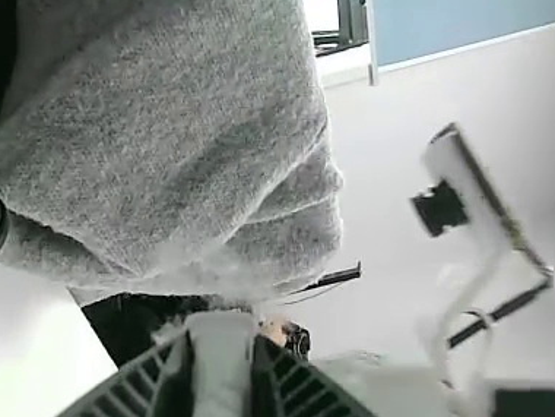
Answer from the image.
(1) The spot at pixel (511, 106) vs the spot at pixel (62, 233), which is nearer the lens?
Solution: The spot at pixel (62, 233).
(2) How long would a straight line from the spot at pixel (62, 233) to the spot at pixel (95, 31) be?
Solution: 0.4 feet.
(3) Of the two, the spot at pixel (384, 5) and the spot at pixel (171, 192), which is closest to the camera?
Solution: The spot at pixel (171, 192).
